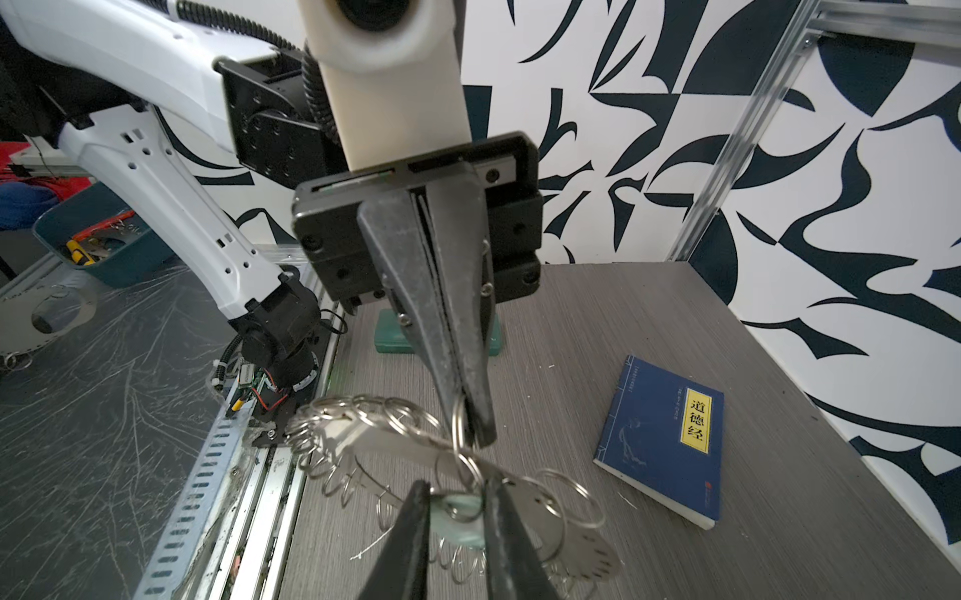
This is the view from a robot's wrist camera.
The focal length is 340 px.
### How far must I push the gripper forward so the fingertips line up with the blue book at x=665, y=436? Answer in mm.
~249 mm.

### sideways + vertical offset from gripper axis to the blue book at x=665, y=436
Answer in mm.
269 mm right, 249 mm down.

